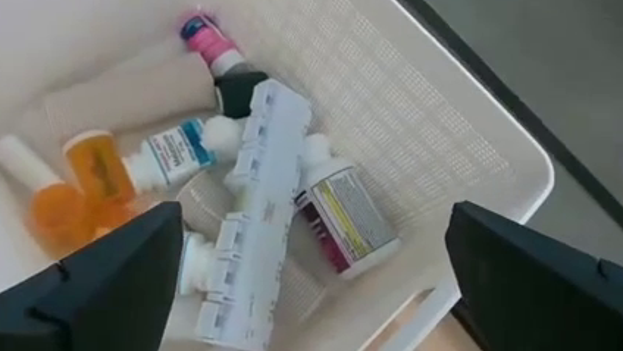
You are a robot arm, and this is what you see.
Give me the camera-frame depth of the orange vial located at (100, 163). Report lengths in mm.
Approximately 427mm.
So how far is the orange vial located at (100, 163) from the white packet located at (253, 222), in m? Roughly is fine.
Approximately 0.16m.
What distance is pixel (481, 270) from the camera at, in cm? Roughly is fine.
Approximately 10cm.
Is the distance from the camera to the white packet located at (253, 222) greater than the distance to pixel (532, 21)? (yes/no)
No.
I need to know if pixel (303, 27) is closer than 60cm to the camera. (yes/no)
Yes.
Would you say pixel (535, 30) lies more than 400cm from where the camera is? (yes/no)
No.
